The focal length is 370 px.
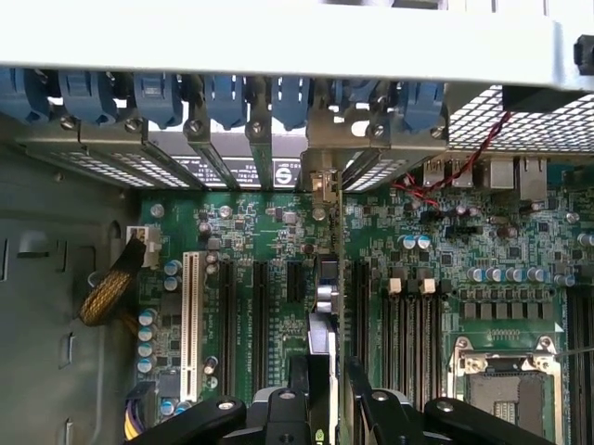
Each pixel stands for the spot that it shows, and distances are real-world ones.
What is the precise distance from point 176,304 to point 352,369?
137 millimetres

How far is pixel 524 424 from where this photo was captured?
0.231 meters

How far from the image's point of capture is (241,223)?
22.9 cm

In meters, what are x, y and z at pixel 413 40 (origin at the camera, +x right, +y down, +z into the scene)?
(0.026, -0.042, 0.082)

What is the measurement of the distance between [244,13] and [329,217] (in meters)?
0.162

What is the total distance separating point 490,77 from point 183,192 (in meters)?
0.186

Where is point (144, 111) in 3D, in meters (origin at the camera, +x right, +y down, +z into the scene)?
(-0.045, -0.034, 0.108)

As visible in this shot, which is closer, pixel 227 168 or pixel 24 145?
pixel 24 145

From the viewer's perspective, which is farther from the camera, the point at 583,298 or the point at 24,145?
the point at 583,298

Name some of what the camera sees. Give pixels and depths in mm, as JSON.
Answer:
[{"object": "motherboard", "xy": [445, 250], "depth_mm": 235}, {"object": "gpu", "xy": [321, 357], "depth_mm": 123}]

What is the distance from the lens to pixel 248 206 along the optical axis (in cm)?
23.1

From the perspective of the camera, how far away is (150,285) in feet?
0.728

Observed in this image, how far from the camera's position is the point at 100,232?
192 mm

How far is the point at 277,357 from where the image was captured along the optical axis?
0.739 feet

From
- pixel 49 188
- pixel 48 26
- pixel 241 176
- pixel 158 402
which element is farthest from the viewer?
pixel 158 402

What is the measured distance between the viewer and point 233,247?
228mm

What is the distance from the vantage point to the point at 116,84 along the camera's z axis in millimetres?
111

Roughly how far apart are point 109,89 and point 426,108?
96 mm
